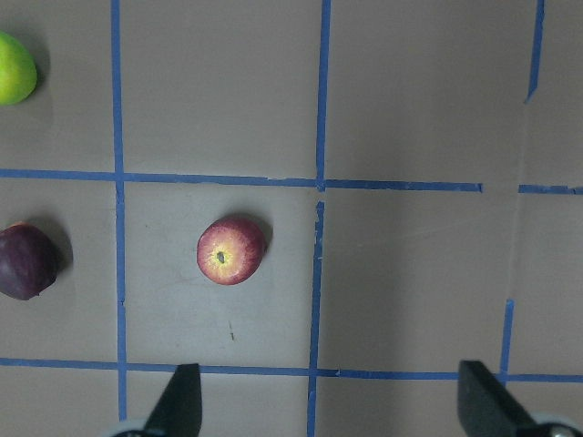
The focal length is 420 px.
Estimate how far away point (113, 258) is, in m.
0.516
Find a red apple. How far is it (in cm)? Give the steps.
Pixel: (232, 250)
Opposite edges: (205, 276), (257, 224)
Size in the image = √((257 - 205)² + (276 - 224)²) = 74 px
Physical size ≈ 8.3 cm
Depth = focal length · physical size / size in the image = 420 · 8.3 / 74 = 47.1 cm
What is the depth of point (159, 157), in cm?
49.9
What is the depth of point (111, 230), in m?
0.512
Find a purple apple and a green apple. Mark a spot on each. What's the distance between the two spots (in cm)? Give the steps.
Purple apple: at (26, 262), depth ≈ 46.0 cm
Green apple: at (14, 68), depth ≈ 43.1 cm
Difference across the image ≈ 20.2 cm
Depth difference = 46.0 - 43.1 = 2.9 cm
Distance = √(difference across the image² + depth difference²) = √(20.2² + 2.9²) = 20.4 cm
